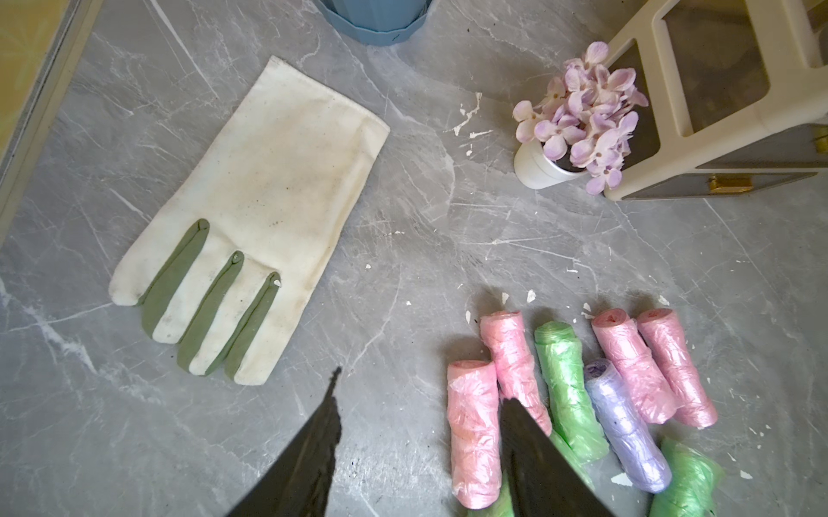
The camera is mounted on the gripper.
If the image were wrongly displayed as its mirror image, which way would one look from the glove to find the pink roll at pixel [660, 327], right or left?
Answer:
left
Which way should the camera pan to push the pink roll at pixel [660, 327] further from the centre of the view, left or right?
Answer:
left
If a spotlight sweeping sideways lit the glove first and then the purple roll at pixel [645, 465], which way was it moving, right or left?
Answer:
right
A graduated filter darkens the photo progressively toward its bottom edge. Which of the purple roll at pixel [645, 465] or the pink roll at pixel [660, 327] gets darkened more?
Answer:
the purple roll
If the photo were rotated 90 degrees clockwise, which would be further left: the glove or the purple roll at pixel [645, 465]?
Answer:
the purple roll
